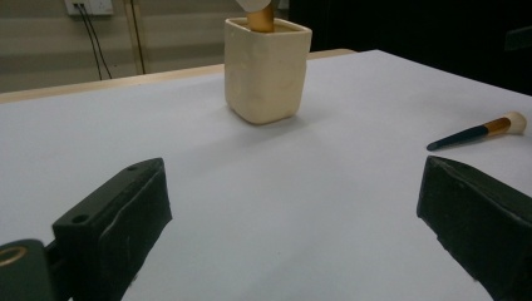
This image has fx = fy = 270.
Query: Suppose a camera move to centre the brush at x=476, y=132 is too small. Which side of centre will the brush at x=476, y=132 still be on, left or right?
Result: right
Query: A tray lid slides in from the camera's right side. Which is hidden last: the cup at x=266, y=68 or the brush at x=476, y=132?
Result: the cup
